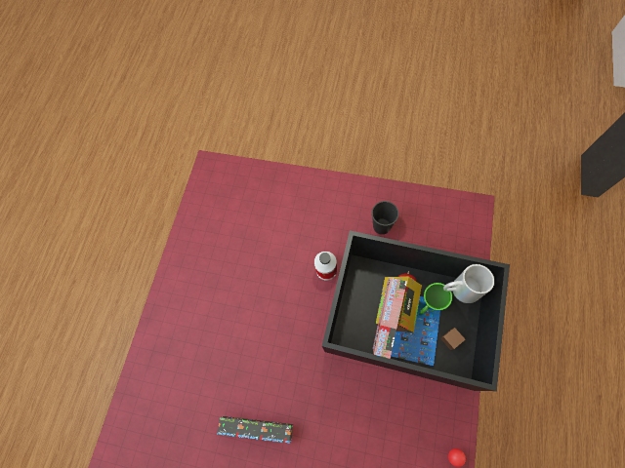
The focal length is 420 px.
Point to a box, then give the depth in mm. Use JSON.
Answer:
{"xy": [255, 429], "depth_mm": 1044}

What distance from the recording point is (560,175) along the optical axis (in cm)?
204.2

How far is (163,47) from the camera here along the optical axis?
250.7 centimetres

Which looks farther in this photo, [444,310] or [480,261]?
[444,310]

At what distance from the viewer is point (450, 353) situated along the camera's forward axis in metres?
1.11

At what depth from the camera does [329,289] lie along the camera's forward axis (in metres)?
1.20

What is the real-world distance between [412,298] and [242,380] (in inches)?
19.94

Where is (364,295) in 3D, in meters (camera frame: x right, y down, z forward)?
(0.149, 0.176, 1.184)

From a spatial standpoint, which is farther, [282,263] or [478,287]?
[282,263]

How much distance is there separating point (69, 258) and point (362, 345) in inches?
64.62

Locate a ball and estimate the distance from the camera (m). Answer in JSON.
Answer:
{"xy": [456, 457], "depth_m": 0.998}

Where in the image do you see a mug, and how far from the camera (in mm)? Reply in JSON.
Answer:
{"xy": [475, 281], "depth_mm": 1076}

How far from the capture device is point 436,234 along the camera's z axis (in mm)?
1236

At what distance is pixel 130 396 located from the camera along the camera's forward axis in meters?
1.14

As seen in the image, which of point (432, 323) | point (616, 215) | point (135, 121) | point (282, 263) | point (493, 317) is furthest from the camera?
point (135, 121)

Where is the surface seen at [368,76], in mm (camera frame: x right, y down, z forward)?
(314, -881, 2327)

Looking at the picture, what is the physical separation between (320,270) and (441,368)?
0.41 m

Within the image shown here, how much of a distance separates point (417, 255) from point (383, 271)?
0.14m

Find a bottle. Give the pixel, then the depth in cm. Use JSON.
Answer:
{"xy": [325, 265], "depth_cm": 111.6}

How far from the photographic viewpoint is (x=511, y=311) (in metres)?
1.83

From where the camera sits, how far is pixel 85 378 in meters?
1.86
